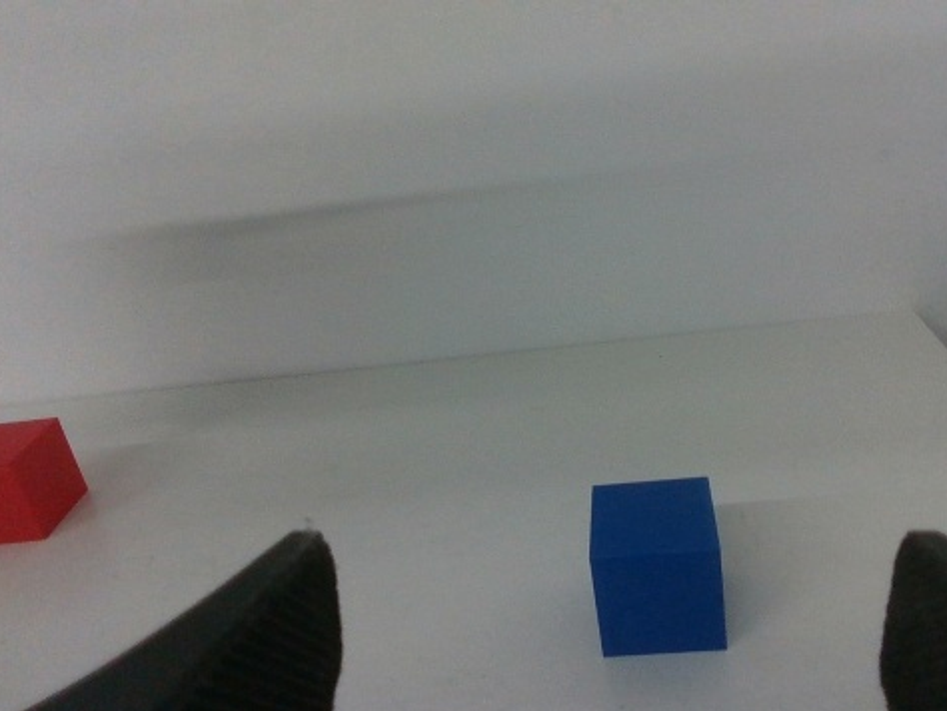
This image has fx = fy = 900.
I'm curious how long the blue cube seen at 658,566 is. Round it.
Approximately 7 cm

Tell me the width of the blue cube seen at 658,566 in the real world. Round it.
Approximately 5 cm

How far would I have to move to get from the red cube seen at 4,480 to the blue cube seen at 658,566 in a straight line? Round it.
Approximately 37 cm

